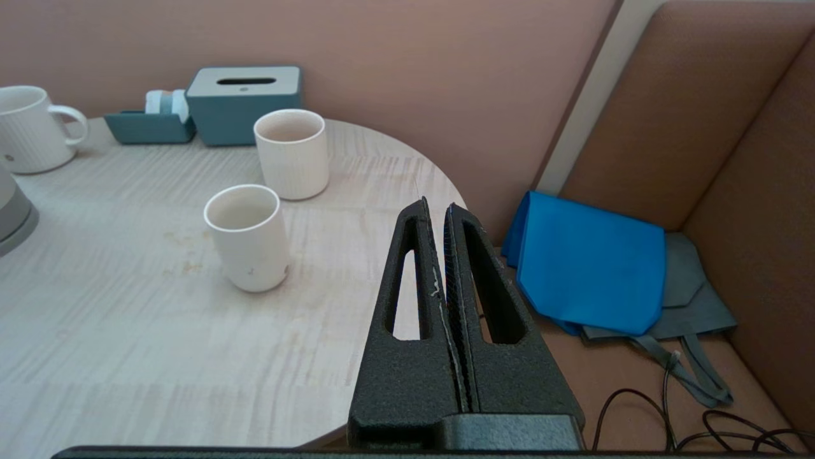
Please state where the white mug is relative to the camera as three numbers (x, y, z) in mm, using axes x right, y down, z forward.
(-178, -21, 432)
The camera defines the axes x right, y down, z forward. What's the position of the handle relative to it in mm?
(-500, -174, 568)
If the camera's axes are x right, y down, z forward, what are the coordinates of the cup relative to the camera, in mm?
(-525, -117, 564)
